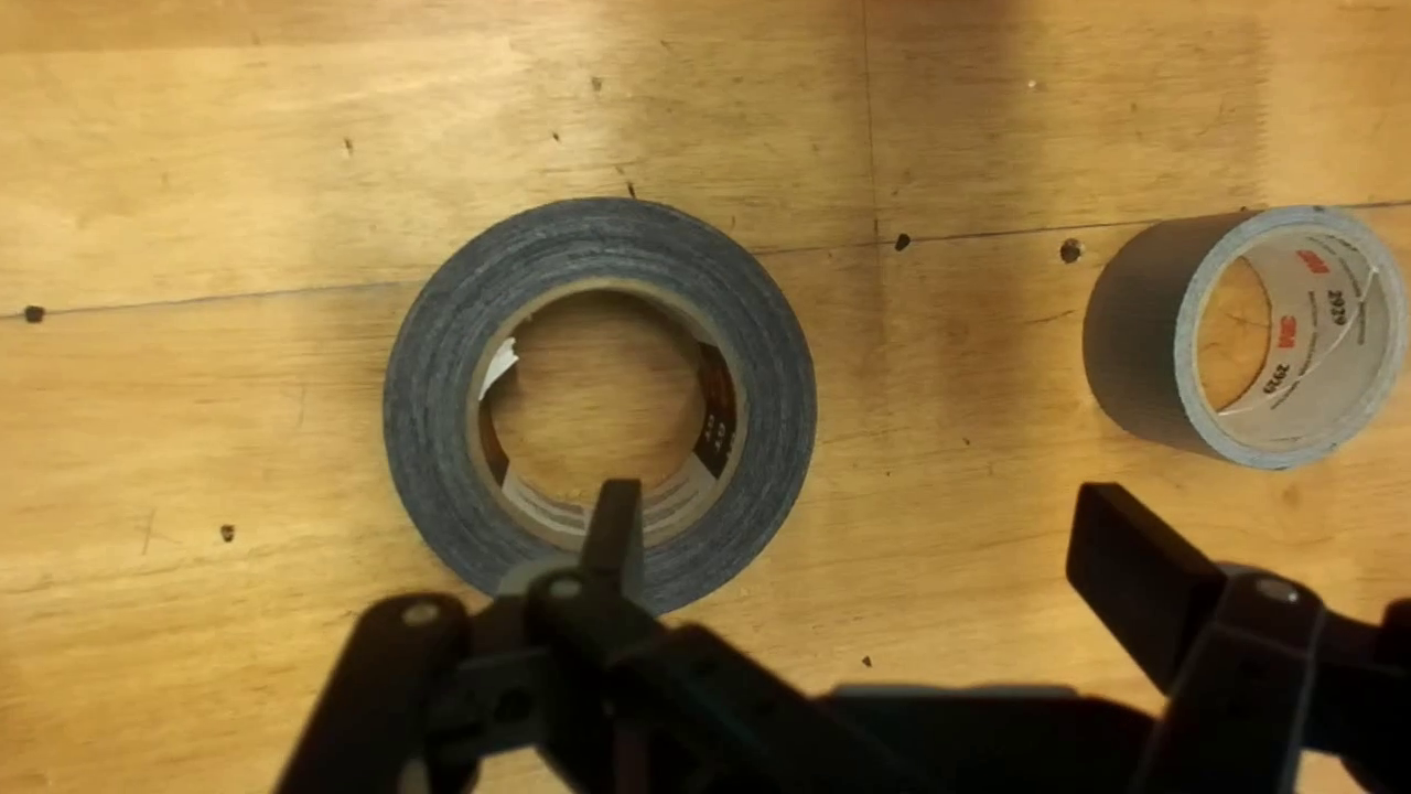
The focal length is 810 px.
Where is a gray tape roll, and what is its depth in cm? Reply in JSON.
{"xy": [1325, 266], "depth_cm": 29.9}
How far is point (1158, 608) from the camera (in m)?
0.13
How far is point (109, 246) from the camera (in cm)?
25.1
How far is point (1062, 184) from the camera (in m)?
0.31
